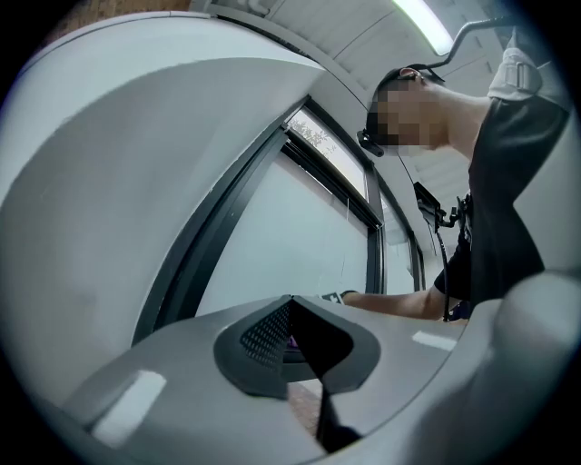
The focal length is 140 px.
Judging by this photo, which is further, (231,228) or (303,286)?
(303,286)

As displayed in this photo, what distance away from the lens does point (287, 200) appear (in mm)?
517

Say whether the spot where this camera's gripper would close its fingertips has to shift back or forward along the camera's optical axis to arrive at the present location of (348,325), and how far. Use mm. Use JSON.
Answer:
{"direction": "back", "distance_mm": 48}

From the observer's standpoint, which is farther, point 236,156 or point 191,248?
point 236,156

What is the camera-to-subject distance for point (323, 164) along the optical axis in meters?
0.588

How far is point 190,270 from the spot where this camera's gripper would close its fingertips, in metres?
0.266

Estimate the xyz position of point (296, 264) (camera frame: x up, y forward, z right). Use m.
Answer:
(-0.114, 0.467, 0.019)

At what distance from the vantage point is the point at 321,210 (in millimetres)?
618

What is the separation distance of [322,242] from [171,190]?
52.3 cm

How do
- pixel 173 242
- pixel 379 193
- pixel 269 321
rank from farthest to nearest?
1. pixel 379 193
2. pixel 173 242
3. pixel 269 321

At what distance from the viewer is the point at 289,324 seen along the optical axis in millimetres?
97

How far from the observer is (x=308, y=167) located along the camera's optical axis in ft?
1.969

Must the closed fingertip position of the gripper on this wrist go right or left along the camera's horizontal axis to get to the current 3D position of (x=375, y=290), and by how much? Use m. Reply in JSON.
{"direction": "right", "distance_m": 0.453}

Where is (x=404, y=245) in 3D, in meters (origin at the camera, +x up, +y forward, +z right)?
(-0.192, 1.594, 1.586)

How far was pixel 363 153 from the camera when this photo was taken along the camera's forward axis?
117.1cm

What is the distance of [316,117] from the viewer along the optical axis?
986 mm

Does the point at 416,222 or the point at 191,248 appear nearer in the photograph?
the point at 191,248

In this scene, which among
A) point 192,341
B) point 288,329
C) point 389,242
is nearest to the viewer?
point 192,341

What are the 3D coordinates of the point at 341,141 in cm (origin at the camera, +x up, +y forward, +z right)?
(86.7, 112.5, 48.5)

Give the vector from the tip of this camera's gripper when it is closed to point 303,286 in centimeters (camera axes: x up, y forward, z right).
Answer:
(-13.8, 35.0, 3.7)

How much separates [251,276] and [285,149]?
0.525 meters

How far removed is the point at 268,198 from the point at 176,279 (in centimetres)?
36.2

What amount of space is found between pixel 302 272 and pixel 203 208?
1.200ft

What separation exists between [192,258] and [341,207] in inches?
27.77

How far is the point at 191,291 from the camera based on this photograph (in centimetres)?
23.7

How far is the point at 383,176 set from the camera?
4.271 ft

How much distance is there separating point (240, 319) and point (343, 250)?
64.0cm
